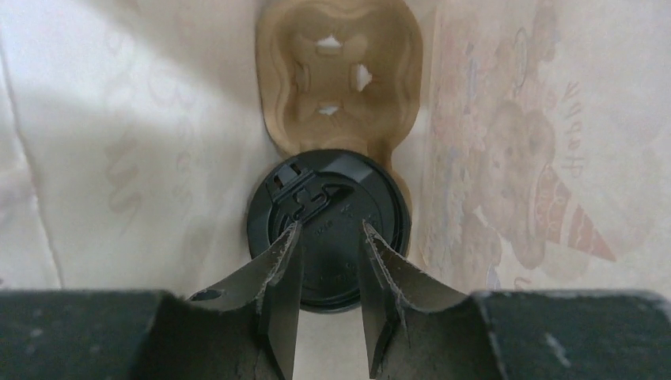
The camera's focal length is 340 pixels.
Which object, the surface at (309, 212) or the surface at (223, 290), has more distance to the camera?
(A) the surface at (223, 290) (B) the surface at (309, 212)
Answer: B
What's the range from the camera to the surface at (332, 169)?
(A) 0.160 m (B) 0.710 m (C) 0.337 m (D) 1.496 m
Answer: A
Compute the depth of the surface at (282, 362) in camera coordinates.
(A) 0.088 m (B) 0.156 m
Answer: A
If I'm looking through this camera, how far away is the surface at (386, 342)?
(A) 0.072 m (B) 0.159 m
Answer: A
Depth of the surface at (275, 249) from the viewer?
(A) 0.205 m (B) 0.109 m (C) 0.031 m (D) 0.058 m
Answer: B
